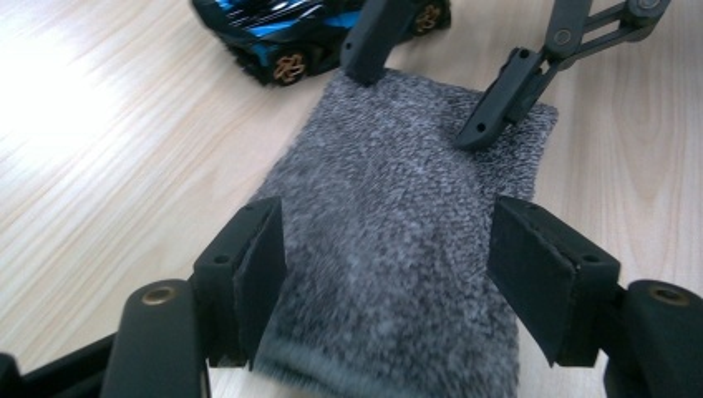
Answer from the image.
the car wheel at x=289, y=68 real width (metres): 0.020
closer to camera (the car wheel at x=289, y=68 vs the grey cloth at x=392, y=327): grey cloth
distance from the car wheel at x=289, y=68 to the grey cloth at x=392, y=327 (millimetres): 145
